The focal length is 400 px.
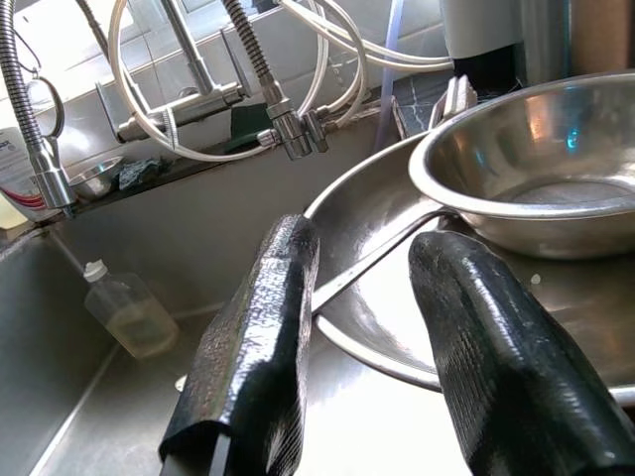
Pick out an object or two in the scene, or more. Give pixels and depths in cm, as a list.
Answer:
- thin metal handle [366, 260]: 18.0 cm
- smaller bowl [536, 168]: 20.0 cm

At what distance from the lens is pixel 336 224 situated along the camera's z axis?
213mm

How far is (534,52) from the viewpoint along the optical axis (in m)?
0.266

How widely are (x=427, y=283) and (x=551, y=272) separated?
0.101 metres

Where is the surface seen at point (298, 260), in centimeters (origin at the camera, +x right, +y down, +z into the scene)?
(-0.4, 0.5, 7.7)

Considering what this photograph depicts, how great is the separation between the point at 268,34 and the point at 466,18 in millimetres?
240

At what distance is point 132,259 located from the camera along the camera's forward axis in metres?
0.612

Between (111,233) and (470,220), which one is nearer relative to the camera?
(470,220)

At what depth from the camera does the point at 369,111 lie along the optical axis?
45.5 cm

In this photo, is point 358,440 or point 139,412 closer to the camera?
point 358,440

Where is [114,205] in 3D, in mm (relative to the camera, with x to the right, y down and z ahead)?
(-287, -39, 563)

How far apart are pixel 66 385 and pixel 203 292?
0.729ft

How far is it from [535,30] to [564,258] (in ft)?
0.584

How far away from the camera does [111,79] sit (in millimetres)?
545

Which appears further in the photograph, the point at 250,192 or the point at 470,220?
the point at 250,192

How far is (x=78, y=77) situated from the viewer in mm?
580

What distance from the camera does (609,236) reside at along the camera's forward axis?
12.8 cm

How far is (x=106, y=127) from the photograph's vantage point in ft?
1.834
